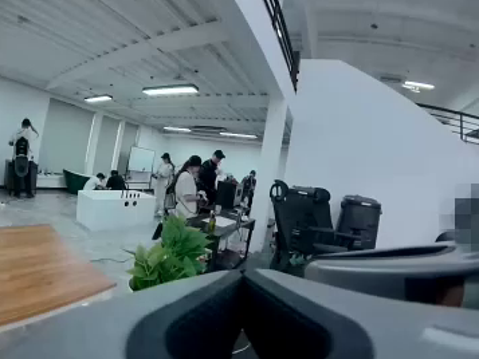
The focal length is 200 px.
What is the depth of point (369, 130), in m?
3.379
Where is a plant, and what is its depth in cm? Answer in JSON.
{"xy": [172, 267], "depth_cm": 47.1}
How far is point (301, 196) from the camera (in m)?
2.881
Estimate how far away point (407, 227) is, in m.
3.036
